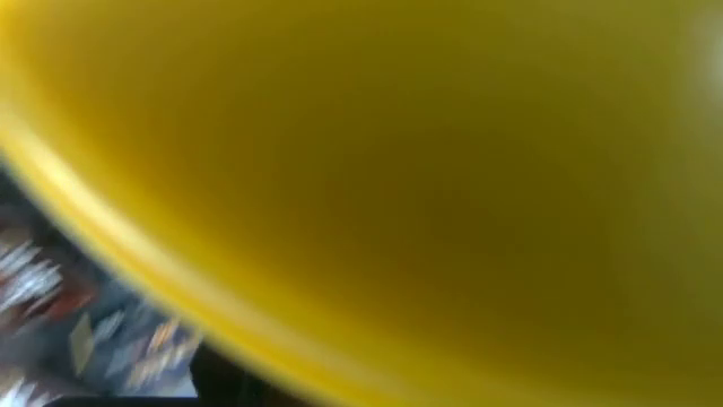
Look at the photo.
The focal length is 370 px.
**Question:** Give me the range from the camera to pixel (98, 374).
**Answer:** roughly 23.6 centimetres

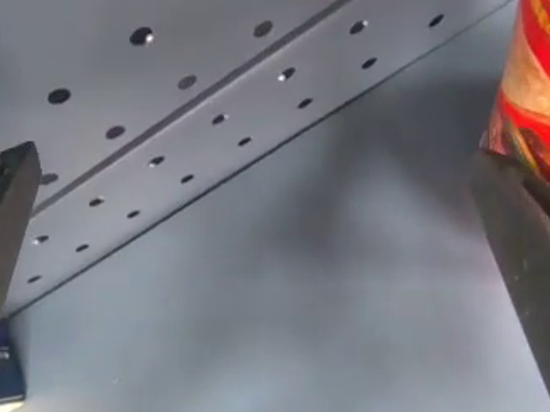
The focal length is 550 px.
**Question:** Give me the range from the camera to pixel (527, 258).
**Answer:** roughly 10.8 centimetres

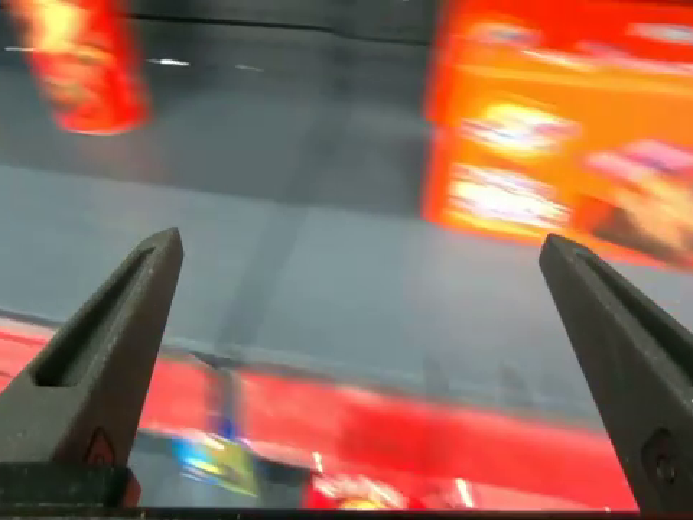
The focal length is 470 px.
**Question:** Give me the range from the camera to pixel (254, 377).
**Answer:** roughly 22.7 centimetres

